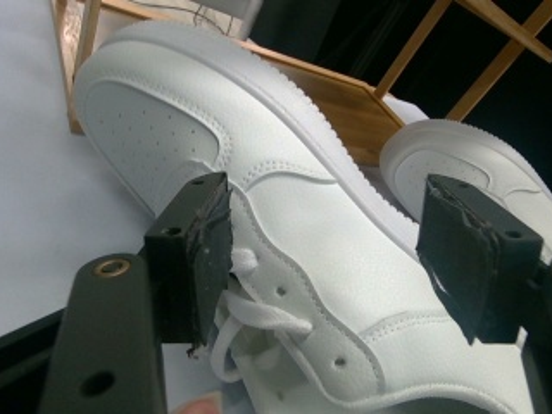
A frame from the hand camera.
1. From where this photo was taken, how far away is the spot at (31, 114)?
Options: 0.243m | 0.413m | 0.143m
0.243m
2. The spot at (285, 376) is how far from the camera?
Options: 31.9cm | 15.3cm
15.3cm
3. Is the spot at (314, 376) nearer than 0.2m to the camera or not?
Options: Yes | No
Yes
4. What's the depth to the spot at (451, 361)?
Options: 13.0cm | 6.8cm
13.0cm
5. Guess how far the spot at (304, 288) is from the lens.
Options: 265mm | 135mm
135mm
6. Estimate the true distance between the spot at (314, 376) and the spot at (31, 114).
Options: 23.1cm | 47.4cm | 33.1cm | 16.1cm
23.1cm
